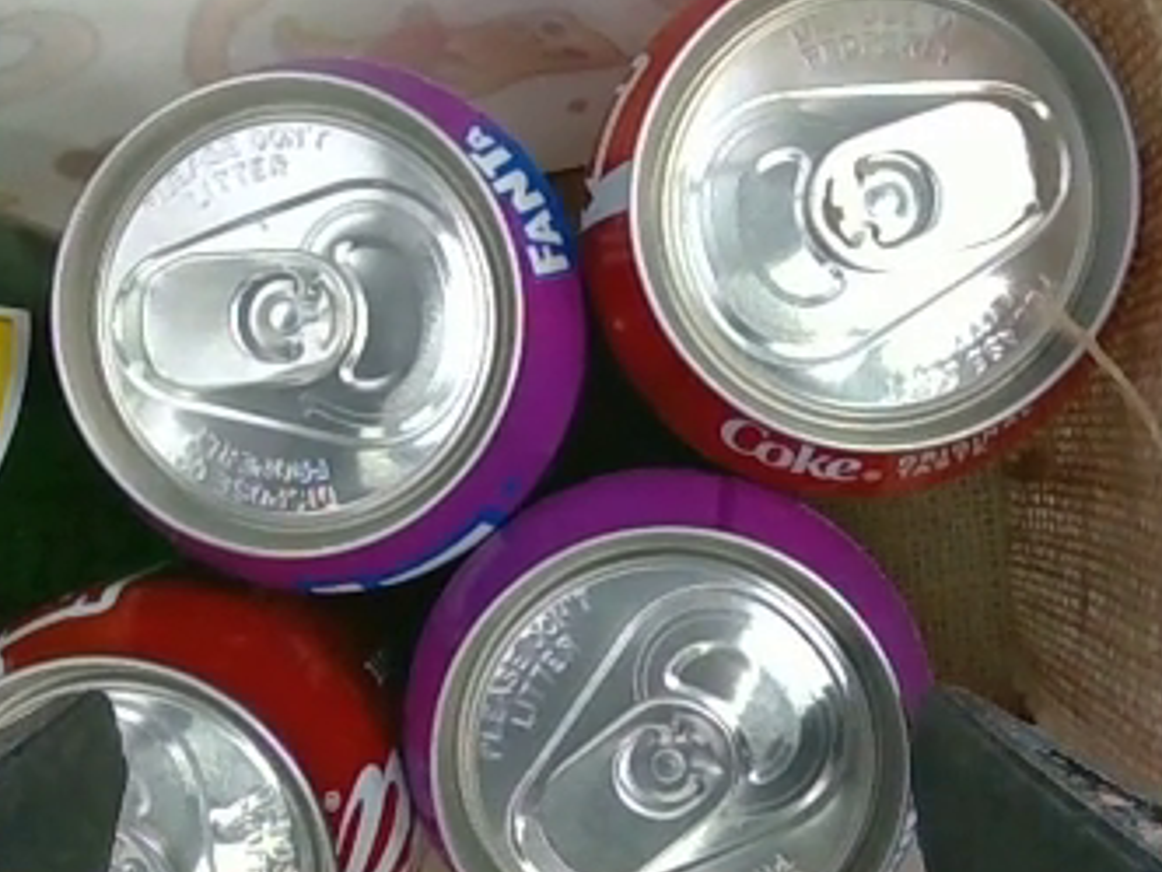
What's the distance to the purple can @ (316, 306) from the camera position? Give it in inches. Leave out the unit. 6
